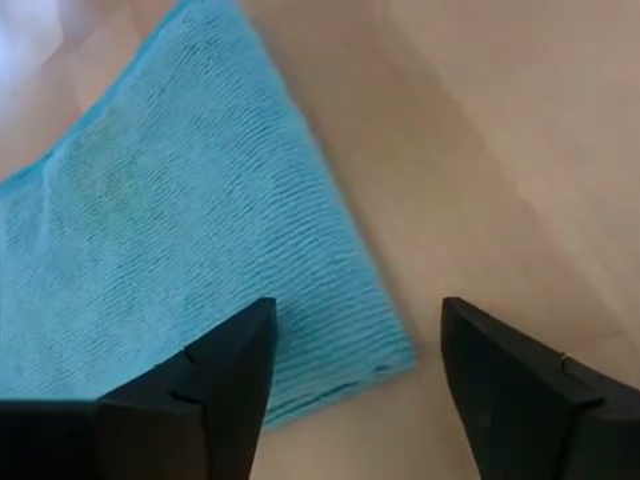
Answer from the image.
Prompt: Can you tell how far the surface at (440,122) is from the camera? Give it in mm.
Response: about 120 mm

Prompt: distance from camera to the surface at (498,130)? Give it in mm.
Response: about 112 mm

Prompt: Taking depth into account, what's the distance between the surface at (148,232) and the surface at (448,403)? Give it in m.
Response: about 0.114 m

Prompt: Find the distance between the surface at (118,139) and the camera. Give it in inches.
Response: about 6.7 in

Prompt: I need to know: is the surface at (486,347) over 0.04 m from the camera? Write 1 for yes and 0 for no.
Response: 1

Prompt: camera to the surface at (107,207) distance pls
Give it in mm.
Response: about 167 mm

